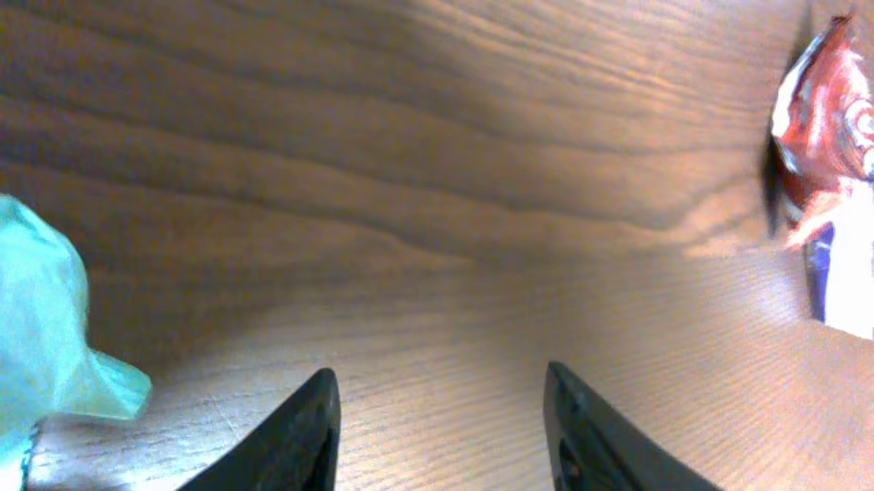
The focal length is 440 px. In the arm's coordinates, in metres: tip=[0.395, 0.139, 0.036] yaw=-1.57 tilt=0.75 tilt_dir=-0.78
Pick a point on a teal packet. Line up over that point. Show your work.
Teal packet: at (62, 379)
Where the gripper would land: (354, 370)
Offset right in the image ≈ -0.067 m
Offset up in the image ≈ 0.006 m, after correcting for the viewing angle (in raw pixels, the point is below the landing spot)
Image right, in the arm's axes = (cos(yaw), sin(yaw)) = (cos(-1.57), sin(-1.57)) = (0.001, -1.000)
Image up, in the arm's axes = (-sin(yaw), cos(yaw)) = (1.000, 0.001)
Move = offset right × image right + offset up × image up = -0.067 × (0.001, -1.000) + 0.006 × (1.000, 0.001) = (0.006, 0.067) m
New position = tip + move = (0.395, 0.139) + (0.006, 0.067) = (0.401, 0.206) m
Length of the move = √(0.006² + 0.067²) = 0.067 m
Lined up already (within 0.02 m)? 0.067 ≥ 0.02, so no
